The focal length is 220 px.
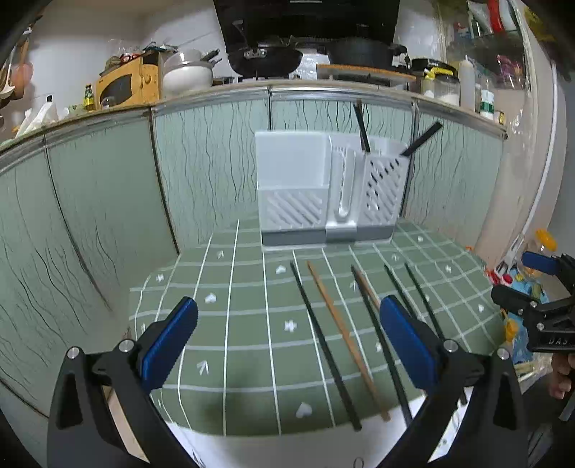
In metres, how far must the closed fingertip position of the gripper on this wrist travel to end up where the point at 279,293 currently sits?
0.161

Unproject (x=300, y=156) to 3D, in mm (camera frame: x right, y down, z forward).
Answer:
(19, -118, 304)

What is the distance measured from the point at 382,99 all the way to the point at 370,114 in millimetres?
64

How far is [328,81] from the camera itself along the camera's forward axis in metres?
0.528

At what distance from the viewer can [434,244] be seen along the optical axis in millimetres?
382

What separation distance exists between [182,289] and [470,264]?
502 millimetres

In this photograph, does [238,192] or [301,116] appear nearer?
[301,116]

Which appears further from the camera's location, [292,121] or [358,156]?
[292,121]

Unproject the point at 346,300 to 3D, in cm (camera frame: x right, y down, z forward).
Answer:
(7.8, 8.1, 27.3)

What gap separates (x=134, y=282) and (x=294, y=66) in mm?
1068

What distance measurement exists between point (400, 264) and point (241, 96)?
63.0 cm

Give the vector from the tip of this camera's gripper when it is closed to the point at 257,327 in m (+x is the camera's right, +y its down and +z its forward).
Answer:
(-0.035, 0.068, 0.110)

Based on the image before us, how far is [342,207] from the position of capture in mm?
341

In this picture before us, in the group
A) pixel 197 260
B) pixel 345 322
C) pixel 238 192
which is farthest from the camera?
pixel 238 192

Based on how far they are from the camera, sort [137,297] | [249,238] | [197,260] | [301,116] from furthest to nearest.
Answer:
[301,116] > [249,238] > [197,260] > [137,297]

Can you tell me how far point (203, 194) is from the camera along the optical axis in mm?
764

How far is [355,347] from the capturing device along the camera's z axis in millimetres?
214

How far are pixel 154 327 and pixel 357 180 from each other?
31.6cm

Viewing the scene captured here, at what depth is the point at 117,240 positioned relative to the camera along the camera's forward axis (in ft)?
1.828

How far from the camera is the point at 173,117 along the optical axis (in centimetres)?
61.5

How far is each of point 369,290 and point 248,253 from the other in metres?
0.202

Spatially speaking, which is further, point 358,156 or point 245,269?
point 245,269

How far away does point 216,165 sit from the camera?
70.1 centimetres

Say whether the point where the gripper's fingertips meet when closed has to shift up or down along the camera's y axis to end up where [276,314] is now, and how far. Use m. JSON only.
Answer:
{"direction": "down", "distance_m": 0.057}

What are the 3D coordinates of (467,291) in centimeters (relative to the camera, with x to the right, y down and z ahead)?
(29.4, 8.7, 26.5)

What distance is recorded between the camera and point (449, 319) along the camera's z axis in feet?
0.747

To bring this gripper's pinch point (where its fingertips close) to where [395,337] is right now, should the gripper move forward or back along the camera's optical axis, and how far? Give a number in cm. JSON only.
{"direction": "back", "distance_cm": 4.6}
